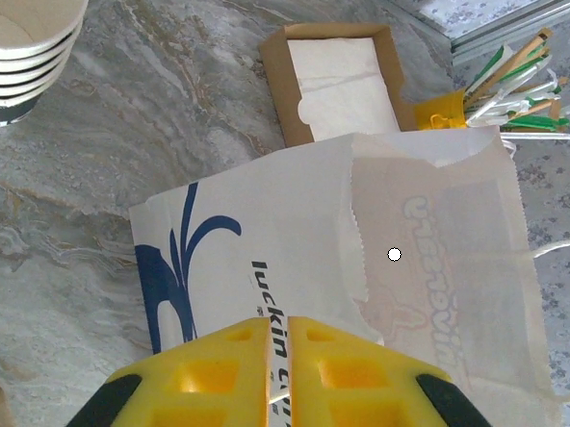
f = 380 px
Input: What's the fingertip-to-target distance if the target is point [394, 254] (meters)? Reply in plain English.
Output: Distance from the fingertips to point [394, 254]: 0.184 meters.
